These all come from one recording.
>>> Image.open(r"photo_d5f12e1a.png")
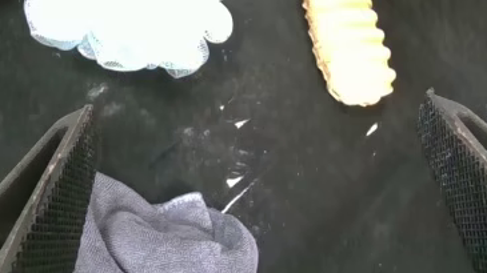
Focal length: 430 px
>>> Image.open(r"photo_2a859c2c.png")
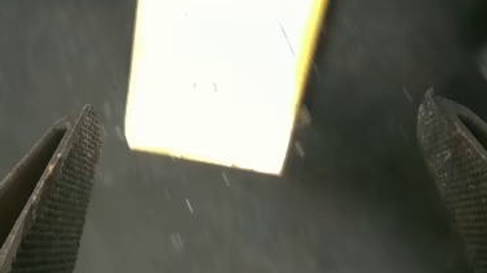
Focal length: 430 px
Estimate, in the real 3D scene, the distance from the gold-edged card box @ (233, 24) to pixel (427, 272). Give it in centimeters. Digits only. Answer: 14.4
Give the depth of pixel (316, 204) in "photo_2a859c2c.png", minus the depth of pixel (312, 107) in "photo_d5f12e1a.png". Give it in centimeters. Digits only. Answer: -17.6
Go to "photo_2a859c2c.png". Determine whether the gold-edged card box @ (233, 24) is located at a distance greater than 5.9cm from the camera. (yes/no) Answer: Yes.
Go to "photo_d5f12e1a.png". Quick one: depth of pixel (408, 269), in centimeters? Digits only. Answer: 35.6
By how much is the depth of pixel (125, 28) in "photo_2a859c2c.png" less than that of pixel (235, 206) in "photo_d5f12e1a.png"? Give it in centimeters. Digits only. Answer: 14.4
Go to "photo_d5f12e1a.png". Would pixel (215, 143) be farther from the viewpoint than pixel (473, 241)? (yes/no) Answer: Yes.
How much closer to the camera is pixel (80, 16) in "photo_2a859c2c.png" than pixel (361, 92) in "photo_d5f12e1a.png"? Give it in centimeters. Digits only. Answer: 20.1
